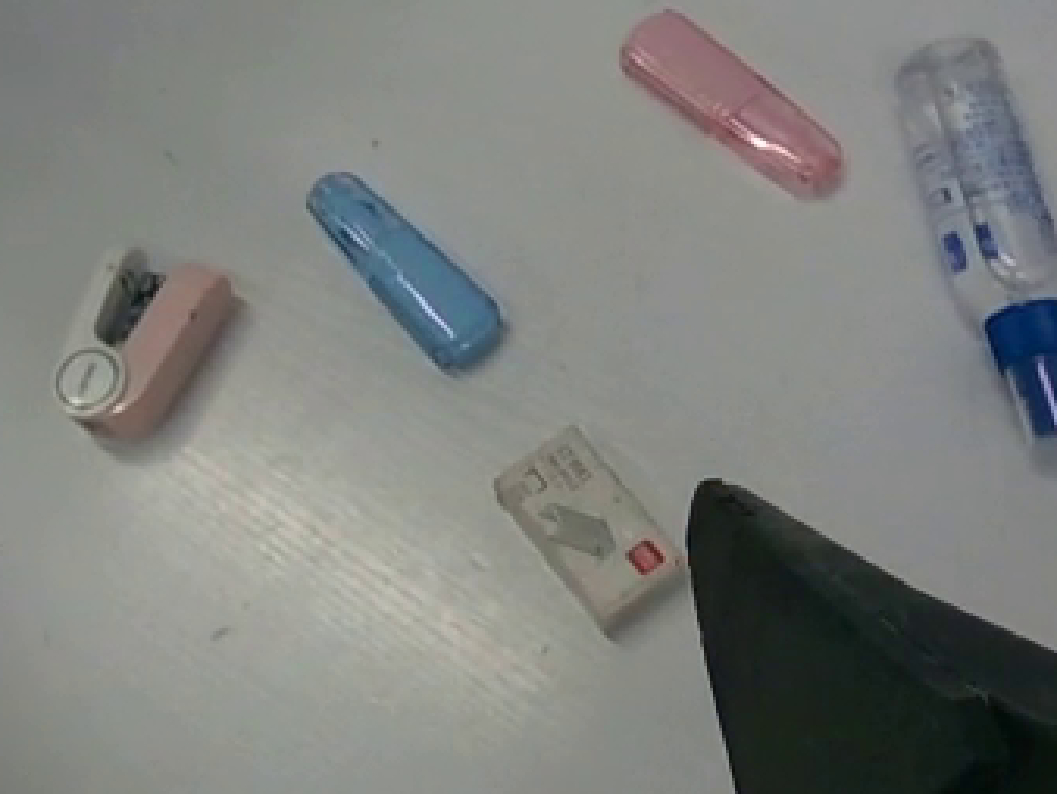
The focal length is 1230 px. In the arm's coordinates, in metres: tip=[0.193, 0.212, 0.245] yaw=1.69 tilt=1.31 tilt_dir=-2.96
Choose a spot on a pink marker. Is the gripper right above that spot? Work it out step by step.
Pink marker: pixel (677, 57)
Spot straight below the gripper: (539, 750)
Offset right in the picture: about 0.060 m
Offset up in the picture: about 0.222 m
Picture right, in the arm's axes = (cos(yaw), sin(yaw)) = (cos(1.69), sin(1.69)) = (-0.119, 0.993)
Picture up, in the arm's axes = (-sin(yaw), cos(yaw)) = (-0.993, -0.119)
Move = offset right * picture right + offset up * picture up = 0.060 * (-0.119, 0.993) + 0.222 * (-0.993, -0.119) = (-0.228, 0.033) m
Goal = tip + move = (0.193, 0.212) + (-0.228, 0.033) = (-0.035, 0.245) m
Distance to move = sqrt((-0.228)^2 + 0.033^2) = 0.230 m
Lined up (within 0.02 m)? 0.230 >= 0.02, so no
